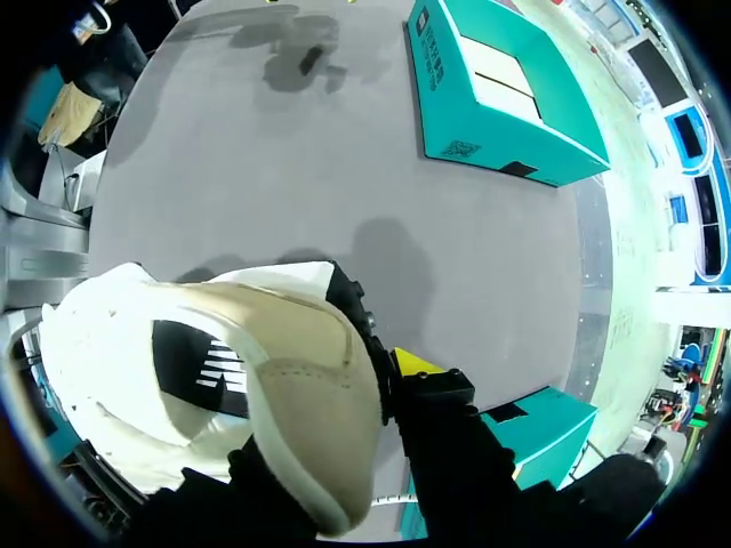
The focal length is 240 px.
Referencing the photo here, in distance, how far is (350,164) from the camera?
0.966ft

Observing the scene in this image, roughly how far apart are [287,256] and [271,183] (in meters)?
0.097

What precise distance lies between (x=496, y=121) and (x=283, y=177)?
25.8 centimetres

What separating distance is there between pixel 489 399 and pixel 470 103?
417 millimetres

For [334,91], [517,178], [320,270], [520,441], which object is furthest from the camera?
[517,178]

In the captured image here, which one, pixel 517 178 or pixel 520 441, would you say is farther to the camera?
pixel 517 178

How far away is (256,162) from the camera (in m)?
0.275

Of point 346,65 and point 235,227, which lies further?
point 346,65

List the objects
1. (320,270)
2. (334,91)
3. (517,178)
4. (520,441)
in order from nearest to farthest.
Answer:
(320,270) → (520,441) → (334,91) → (517,178)

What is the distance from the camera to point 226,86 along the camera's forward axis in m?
0.266

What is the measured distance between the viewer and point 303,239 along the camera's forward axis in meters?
0.283

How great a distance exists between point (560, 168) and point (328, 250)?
0.370m

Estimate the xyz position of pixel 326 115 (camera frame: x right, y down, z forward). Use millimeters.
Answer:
(-62, -205, 291)

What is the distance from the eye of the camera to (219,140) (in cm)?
26.6

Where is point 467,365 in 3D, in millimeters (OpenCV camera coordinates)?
(142, 152, 313)

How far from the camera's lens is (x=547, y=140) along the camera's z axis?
20.6 centimetres

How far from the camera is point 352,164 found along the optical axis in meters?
0.295

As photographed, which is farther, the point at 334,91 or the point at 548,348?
the point at 548,348

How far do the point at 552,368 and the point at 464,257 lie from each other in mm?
316

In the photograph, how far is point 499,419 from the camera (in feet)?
0.932

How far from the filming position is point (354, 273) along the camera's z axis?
0.292 meters

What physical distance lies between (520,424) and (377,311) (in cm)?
29.3

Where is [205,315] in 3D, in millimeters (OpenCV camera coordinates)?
(-54, 17, 64)
